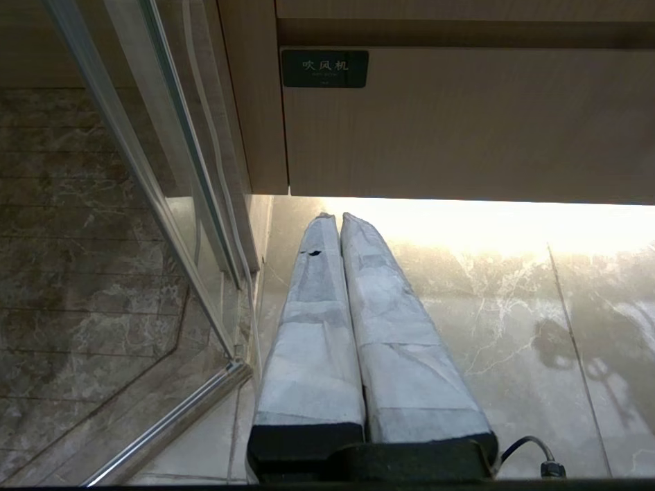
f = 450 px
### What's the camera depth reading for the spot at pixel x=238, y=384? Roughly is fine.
Approx. 73 centimetres

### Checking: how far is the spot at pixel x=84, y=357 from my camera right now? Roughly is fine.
Approx. 72 centimetres

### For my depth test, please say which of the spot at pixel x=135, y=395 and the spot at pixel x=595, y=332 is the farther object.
The spot at pixel x=595, y=332

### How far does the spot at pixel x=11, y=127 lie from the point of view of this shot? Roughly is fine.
Approx. 100 centimetres

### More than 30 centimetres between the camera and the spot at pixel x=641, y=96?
Yes

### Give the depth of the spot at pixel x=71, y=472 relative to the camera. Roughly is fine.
Approx. 63 centimetres

